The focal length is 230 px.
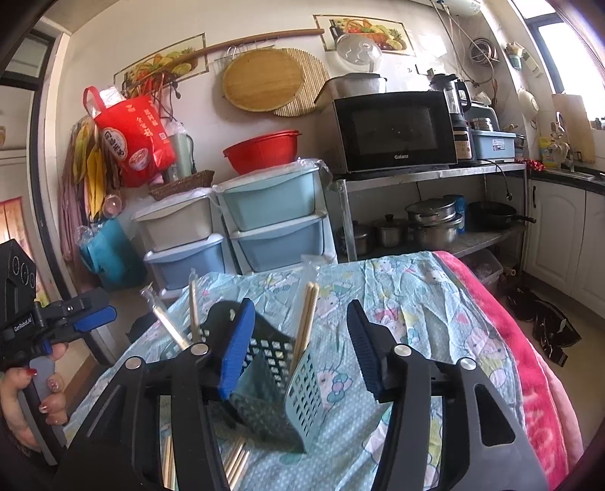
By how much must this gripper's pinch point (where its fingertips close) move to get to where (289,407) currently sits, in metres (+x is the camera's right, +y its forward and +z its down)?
(-0.010, 0.025, 0.092)

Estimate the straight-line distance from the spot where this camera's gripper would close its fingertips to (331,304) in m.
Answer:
0.35

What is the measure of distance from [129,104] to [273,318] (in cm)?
100.3

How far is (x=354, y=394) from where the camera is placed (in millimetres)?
251

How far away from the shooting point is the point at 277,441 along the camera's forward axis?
0.659 ft

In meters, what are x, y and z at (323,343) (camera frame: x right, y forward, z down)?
(0.038, 0.359, 0.158)

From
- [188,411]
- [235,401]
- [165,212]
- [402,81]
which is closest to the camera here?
[188,411]

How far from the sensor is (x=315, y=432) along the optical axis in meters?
0.20

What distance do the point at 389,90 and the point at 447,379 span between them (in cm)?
131.2

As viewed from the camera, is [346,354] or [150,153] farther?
[150,153]

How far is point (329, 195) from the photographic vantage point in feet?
2.76

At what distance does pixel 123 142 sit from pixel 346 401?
1.06m

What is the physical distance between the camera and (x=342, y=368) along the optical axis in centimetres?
30.1

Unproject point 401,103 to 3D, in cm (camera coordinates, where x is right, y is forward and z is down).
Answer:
(32.0, 58.1, -45.8)

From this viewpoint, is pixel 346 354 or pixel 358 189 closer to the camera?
pixel 346 354

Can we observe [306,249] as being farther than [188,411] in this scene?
Yes

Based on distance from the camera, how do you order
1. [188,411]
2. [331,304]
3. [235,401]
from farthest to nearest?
[331,304]
[235,401]
[188,411]

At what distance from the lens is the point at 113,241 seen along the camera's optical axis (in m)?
0.84

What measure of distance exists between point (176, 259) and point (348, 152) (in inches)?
26.79

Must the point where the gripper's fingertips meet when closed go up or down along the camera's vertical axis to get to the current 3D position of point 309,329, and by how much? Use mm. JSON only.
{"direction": "down", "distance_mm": 37}

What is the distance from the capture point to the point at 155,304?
0.20 meters

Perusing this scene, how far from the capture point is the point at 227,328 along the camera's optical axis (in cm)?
8.9

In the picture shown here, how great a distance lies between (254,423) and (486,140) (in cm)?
130.9

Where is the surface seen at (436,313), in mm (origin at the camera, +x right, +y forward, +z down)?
(238, 346, 115)

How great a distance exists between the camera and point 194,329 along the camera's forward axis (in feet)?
0.87

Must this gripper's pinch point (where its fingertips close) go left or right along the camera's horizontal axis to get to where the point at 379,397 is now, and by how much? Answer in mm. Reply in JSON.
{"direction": "right", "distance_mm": 25}

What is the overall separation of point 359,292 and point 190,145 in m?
0.96
